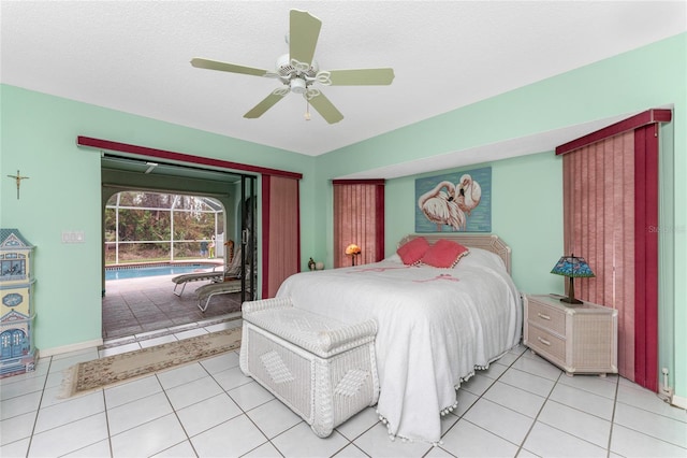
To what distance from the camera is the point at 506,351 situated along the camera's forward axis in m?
2.94

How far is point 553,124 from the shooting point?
258cm

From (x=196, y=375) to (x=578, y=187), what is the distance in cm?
408

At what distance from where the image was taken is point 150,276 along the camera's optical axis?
8484 millimetres

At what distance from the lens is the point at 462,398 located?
2.21 metres

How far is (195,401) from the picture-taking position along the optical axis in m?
2.19

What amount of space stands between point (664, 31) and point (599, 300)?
7.05ft

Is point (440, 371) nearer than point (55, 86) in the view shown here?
Yes

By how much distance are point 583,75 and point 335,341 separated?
2.96 metres

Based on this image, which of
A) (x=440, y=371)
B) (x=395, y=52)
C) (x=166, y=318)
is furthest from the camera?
(x=166, y=318)

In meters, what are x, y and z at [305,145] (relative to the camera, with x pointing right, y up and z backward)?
(-0.63, 1.37, -4.71)

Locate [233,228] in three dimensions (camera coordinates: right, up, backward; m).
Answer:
(-3.17, 0.02, -8.25)

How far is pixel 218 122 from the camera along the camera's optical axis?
3.68m

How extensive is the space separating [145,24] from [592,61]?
3.43 m

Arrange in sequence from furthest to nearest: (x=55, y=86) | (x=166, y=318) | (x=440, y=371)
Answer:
(x=166, y=318)
(x=55, y=86)
(x=440, y=371)

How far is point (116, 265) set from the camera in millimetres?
10664

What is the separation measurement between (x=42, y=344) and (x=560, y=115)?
546cm

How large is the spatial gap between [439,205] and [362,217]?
1336 millimetres

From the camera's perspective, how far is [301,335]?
6.47 feet

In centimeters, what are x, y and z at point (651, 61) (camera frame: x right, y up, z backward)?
(230, 125, -214)

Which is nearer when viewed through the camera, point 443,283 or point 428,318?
point 428,318

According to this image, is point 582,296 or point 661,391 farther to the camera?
point 582,296

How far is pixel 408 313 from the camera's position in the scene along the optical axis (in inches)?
76.4
